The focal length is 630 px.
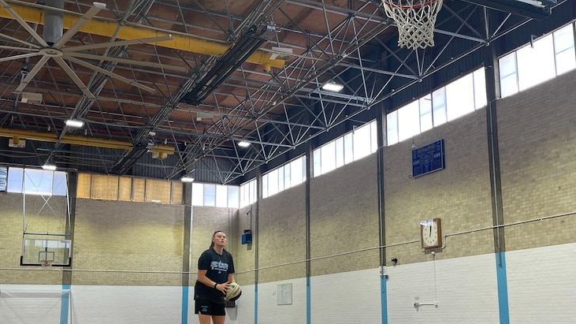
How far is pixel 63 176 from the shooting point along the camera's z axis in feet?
112

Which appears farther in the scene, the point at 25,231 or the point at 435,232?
the point at 25,231

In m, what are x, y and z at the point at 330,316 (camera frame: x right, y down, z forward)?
(1.79, 6.49, 26.49)

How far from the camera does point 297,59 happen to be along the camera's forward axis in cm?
2385

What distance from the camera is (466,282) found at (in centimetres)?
1927

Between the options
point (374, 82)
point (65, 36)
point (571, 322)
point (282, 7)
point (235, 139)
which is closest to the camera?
point (65, 36)

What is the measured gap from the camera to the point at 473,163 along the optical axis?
19.6m

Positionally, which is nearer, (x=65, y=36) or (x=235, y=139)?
(x=65, y=36)

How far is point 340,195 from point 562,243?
1181 cm

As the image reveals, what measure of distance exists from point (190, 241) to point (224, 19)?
60.3 feet

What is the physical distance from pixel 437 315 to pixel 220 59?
1072 cm

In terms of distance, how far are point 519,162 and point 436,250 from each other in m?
4.43

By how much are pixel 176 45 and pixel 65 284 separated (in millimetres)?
19180

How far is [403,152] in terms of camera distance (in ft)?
75.5

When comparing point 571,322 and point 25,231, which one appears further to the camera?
point 25,231

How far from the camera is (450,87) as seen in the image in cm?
2123

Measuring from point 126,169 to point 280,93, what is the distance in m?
13.1

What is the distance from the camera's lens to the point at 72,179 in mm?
34307

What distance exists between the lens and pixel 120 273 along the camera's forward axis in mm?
34251

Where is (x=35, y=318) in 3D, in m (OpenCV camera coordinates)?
(-12.71, 7.88, 31.90)

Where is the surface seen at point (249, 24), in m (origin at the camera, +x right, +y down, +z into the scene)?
(-1.12, -4.02, 18.33)

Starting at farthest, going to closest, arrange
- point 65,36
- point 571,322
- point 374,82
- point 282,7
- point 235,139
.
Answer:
point 235,139
point 374,82
point 282,7
point 571,322
point 65,36

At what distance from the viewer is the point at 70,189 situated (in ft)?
112
